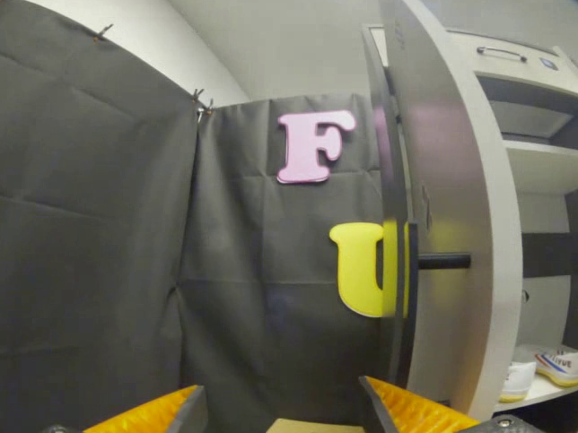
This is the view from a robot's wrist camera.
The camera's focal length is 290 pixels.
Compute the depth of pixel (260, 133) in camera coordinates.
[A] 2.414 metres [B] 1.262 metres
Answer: [B] 1.262 metres
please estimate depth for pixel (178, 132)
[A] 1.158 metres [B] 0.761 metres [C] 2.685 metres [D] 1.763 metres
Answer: [A] 1.158 metres
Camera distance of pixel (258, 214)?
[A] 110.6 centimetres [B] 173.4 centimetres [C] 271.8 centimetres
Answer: [A] 110.6 centimetres
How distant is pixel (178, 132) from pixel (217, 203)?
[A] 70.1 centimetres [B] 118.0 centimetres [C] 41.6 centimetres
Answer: [C] 41.6 centimetres
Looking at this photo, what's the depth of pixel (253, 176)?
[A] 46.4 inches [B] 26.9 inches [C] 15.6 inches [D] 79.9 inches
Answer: [A] 46.4 inches
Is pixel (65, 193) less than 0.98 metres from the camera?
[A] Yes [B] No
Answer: [A] Yes
